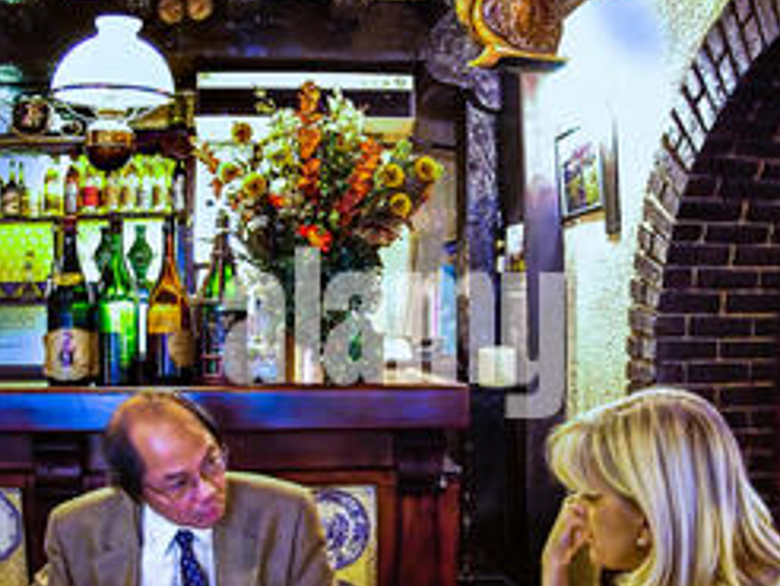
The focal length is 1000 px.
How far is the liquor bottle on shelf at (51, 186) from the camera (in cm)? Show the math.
Opposite edges: (52, 162), (52, 216)
Actual size ≈ 33.6 cm
Apparent size = 216 - 162 = 54 px
Depth = focal length · actual size / apparent size = 1000 · 33.6 / 54 = 622.2 cm
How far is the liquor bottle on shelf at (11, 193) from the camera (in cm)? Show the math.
Opposite edges: (12, 166), (10, 219)
Actual size ≈ 31.7 cm
Apparent size = √((12 - 10)² + (219 - 166)²) = 53 px
Depth = focal length · actual size / apparent size = 1000 · 31.7 / 53 = 598.1 cm
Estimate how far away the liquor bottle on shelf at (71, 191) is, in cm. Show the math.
Opposite edges: (72, 163), (70, 220)
Actual size ≈ 34.5 cm
Apparent size = √((72 - 70)² + (220 - 163)²) = 57 px
Depth = focal length · actual size / apparent size = 1000 · 34.5 / 57 = 605.3 cm
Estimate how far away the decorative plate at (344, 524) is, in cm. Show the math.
Opposite edges: (333, 487), (351, 566)
Actual size ≈ 26.3 cm
Apparent size = √((351 - 333)² + (566 - 487)²) = 81 px
Depth = focal length · actual size / apparent size = 1000 · 26.3 / 81 = 324.7 cm
